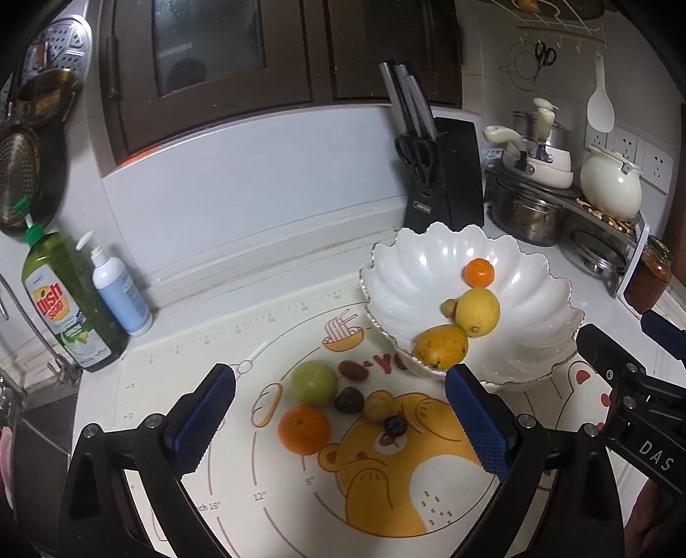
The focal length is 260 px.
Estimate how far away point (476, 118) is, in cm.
47.0
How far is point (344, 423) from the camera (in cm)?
23.5
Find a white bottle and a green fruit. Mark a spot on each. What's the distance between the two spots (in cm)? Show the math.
White bottle: at (112, 281), depth ≈ 27.6 cm
Green fruit: at (313, 380), depth ≈ 23.3 cm
Offset across the image ≈ 31.8 cm
Depth offset = 27.6 - 23.3 = 4.3 cm
Straight-line distance = √(offset across the image² + depth offset²) = √(31.8² + 4.3²) = 32.1 cm
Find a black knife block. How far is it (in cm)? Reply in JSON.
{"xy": [453, 202], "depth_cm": 41.3}
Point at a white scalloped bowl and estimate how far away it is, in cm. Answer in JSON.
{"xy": [410, 276], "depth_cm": 37.2}
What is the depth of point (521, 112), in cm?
35.0
